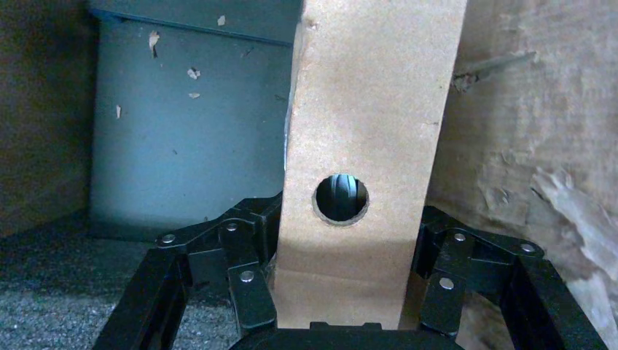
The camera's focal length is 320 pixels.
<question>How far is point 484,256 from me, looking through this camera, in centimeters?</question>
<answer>Estimated at 10.7 cm.</answer>
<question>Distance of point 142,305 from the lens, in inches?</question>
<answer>3.1 in, roughly.</answer>
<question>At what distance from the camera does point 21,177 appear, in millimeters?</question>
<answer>About 237 mm.</answer>
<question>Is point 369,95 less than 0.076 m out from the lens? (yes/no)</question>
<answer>no</answer>
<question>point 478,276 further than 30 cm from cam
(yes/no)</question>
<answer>no</answer>
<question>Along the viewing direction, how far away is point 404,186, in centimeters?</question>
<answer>It's 11.4 cm away.</answer>
